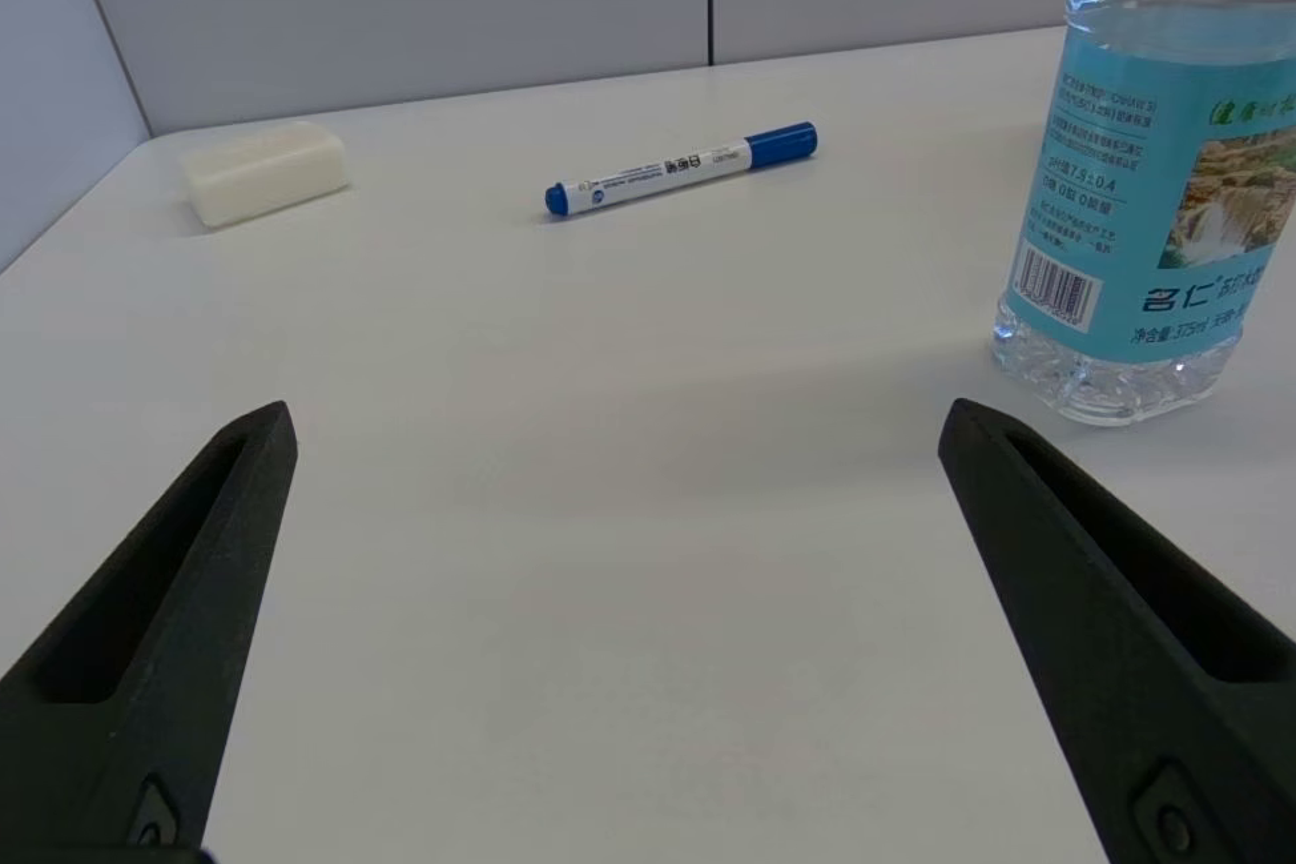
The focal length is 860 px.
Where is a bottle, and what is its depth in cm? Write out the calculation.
Location: (1163, 204)
Edges: (1050, 109), (1285, 222)
Apparent size = sqrt((1285 - 1050)**2 + (222 - 109)**2) = 261 px
Actual size ~ 6.6 cm
Depth = focal length * actual size / apparent size = 860 * 6.6 / 261 = 21.7 cm
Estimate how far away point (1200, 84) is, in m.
0.198
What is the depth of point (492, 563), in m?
0.247
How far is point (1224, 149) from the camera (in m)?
0.205
